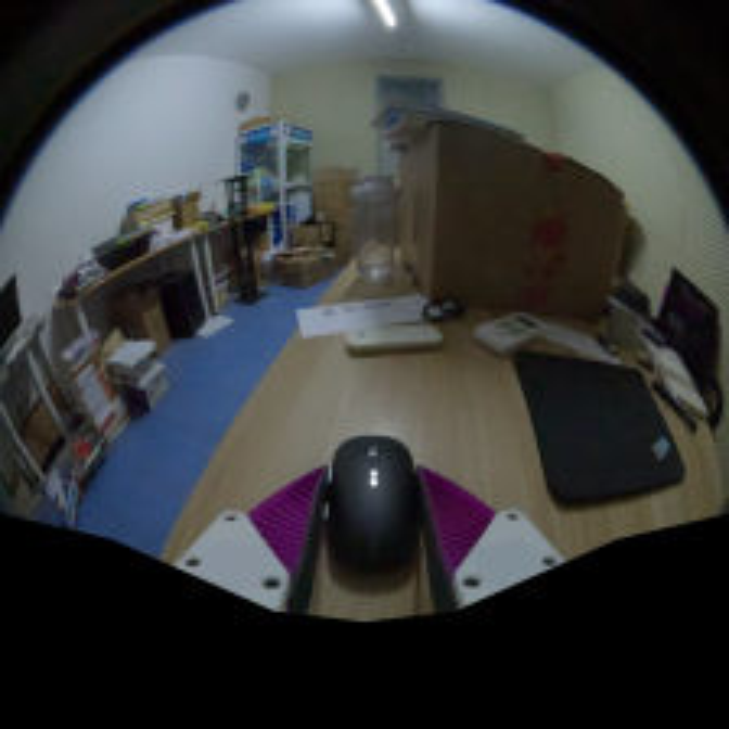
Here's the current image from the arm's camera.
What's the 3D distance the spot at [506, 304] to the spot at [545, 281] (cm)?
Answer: 8.9 centimeters
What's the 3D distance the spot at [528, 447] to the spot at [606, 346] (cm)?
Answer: 32.6 centimeters
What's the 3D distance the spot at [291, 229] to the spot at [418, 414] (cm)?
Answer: 309.8 centimeters
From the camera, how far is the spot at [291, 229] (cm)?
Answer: 281.2 centimeters
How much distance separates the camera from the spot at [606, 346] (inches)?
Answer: 14.0 inches
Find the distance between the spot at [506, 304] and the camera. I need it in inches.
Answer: 17.7 inches
